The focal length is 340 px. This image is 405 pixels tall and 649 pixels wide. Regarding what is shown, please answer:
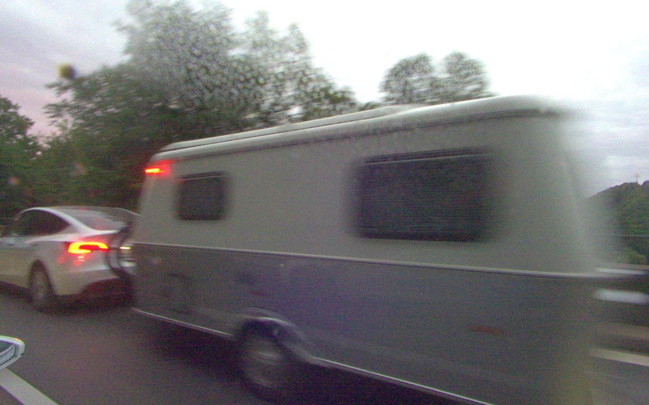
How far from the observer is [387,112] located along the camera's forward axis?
2.40 m

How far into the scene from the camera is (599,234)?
1587 millimetres

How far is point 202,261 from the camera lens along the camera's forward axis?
3072 millimetres

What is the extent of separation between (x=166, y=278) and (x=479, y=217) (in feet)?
15.3

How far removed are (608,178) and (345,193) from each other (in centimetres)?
142

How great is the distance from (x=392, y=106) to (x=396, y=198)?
0.66 m

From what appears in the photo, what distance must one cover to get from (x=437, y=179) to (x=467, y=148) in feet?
0.77

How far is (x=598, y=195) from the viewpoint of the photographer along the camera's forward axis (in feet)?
5.07

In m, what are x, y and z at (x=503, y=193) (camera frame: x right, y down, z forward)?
(0.99, -0.05, 1.88)

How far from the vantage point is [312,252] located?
2.42 m

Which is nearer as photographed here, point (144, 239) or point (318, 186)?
point (318, 186)

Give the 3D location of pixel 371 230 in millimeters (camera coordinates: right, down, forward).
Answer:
(307, 178, 2202)

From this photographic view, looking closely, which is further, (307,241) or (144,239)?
(144,239)

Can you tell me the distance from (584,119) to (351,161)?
1289 millimetres

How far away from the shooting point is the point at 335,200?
239 centimetres

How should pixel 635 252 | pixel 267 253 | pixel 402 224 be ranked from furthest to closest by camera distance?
1. pixel 267 253
2. pixel 402 224
3. pixel 635 252

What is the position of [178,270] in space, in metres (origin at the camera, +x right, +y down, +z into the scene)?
(-1.42, 0.63, 3.30)

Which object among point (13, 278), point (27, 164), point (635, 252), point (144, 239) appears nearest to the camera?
point (635, 252)

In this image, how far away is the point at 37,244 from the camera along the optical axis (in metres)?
5.49

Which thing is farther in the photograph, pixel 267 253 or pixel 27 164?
pixel 27 164

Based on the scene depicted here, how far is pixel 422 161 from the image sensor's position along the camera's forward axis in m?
2.10

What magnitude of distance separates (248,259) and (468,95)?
1968 millimetres

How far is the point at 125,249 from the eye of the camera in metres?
4.73
